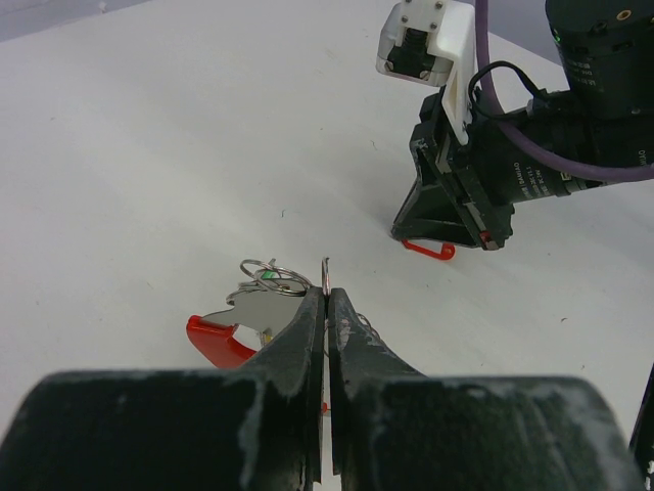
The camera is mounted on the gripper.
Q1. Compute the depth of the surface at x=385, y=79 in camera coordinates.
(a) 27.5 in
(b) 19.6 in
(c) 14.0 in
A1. (b)

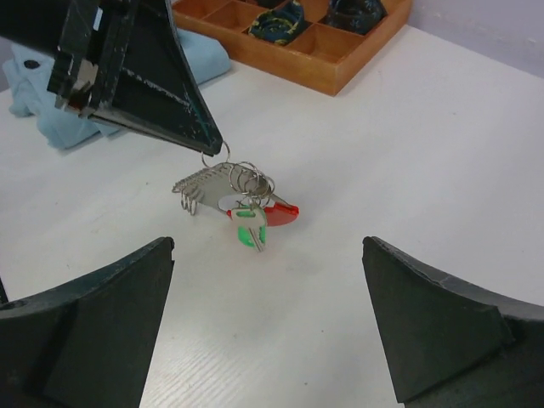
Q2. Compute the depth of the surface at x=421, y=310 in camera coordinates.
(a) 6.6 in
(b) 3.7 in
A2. (b)

